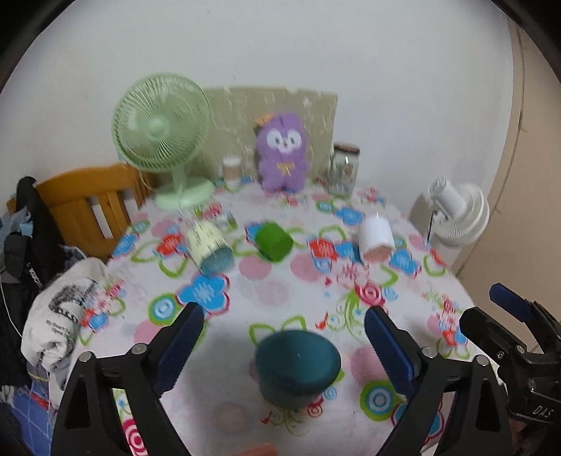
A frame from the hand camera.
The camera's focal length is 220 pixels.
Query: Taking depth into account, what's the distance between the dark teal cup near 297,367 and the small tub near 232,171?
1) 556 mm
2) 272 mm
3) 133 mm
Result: 1)
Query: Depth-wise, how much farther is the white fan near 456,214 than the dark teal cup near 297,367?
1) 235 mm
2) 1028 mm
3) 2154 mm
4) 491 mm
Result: 4)
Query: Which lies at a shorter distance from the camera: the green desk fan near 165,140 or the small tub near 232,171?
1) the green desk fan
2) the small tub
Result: 1)
